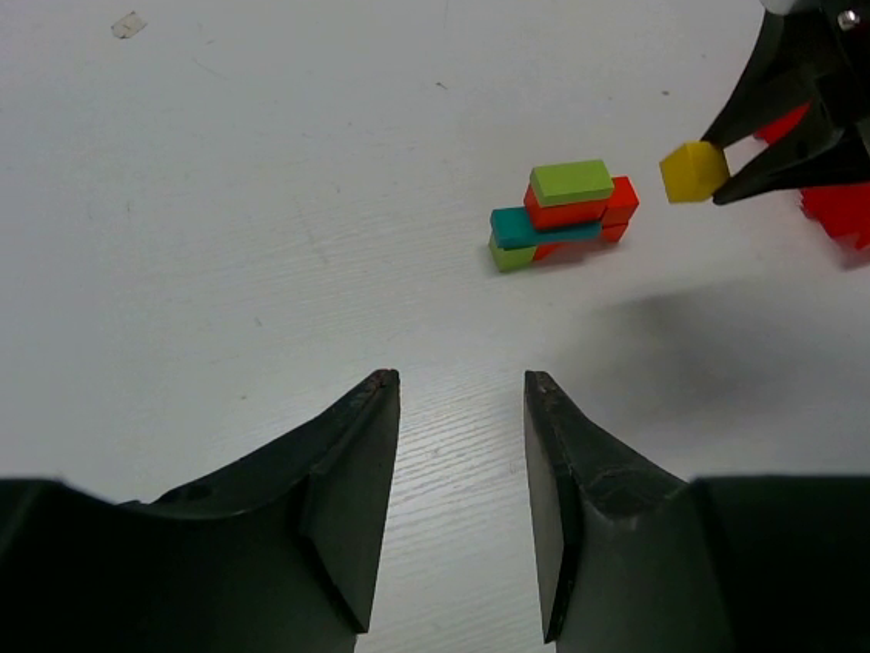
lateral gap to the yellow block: 11.9 cm to the right.
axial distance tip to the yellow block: 18.2 cm.
